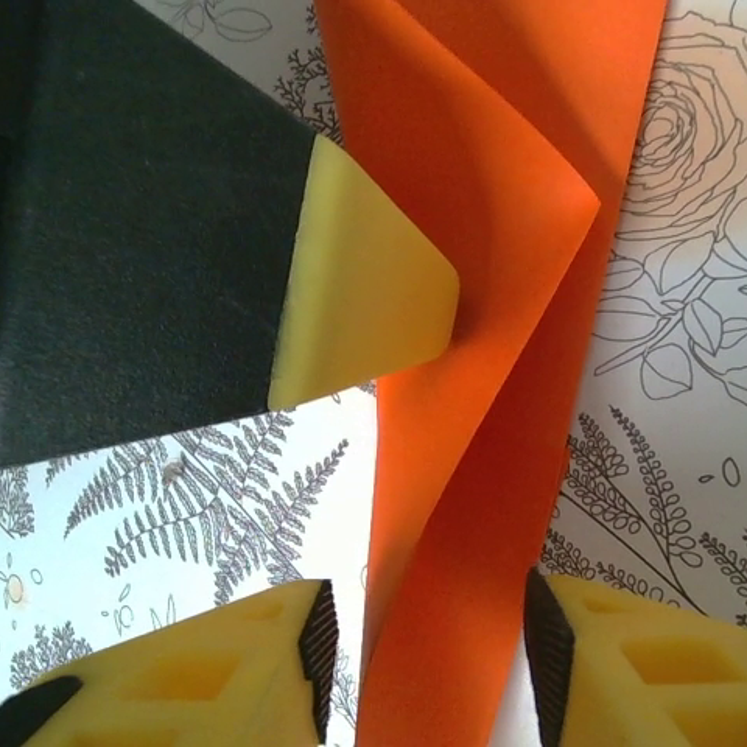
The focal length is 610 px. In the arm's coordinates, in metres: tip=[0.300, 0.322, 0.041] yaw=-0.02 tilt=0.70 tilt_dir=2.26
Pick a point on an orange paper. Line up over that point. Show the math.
Orange paper: at (470, 100)
Where the gripper would land: (493, 569)
Offset right in the picture: about 0.001 m
Offset up in the picture: about 0.087 m
Picture right, in the arm's axes = (cos(yaw), sin(yaw)) = (cos(-0.02), sin(-0.02)) = (1.000, -0.020)
Picture up, in the arm's axes = (-sin(yaw), cos(yaw)) = (0.020, 1.000)
Move = offset right * picture right + offset up * picture up = 0.001 * (1.000, -0.020) + 0.087 * (0.020, 1.000) = (0.003, 0.087) m
Goal = tip + move = (0.300, 0.322) + (0.003, 0.087) = (0.303, 0.409) m
Length of the move = sqrt(0.003^2 + 0.087^2) = 0.087 m
Lined up to begin with (within 0.02 m)? 0.087 >= 0.02, so no
